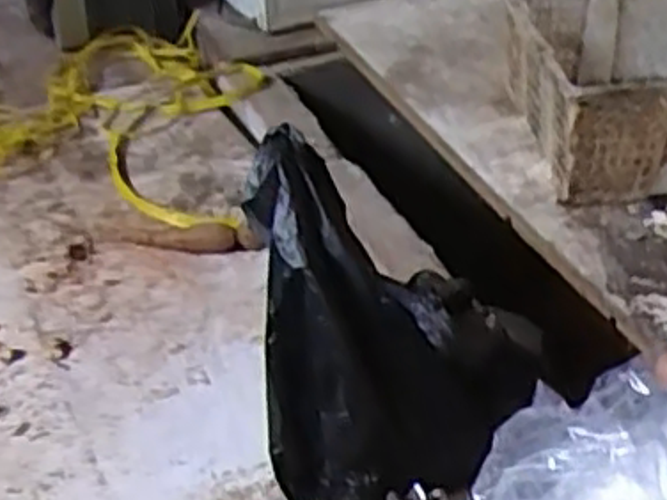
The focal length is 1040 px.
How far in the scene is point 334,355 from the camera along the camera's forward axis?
844 millimetres

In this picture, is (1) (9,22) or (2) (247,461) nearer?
(2) (247,461)

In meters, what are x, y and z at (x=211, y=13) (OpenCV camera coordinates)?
(-0.197, -0.384, 1.744)

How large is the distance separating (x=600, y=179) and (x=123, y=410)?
24.08 inches

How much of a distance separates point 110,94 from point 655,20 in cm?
78.4

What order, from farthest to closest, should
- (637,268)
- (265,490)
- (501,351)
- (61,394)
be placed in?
(637,268) > (61,394) > (265,490) > (501,351)

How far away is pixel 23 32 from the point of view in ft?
5.563

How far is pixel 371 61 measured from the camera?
5.160ft

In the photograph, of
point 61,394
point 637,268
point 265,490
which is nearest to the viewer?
point 265,490

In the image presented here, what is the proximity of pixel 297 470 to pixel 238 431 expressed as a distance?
0.122 metres

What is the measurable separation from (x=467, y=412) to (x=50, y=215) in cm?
66.6

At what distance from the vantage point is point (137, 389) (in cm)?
104.8

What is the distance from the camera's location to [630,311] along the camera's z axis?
110.0 cm

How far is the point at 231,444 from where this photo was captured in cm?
98.4

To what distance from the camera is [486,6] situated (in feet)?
5.543

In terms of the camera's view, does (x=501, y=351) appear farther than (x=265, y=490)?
No

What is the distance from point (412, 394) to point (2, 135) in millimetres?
806

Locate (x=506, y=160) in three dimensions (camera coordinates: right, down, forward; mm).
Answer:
(219, -113, 1324)

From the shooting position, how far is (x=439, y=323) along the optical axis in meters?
0.786

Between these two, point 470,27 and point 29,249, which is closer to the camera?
point 29,249

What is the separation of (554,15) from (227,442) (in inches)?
29.70

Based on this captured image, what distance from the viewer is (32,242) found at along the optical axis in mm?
1249

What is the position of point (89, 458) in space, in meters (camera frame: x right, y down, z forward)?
(-0.227, 0.194, 0.964)
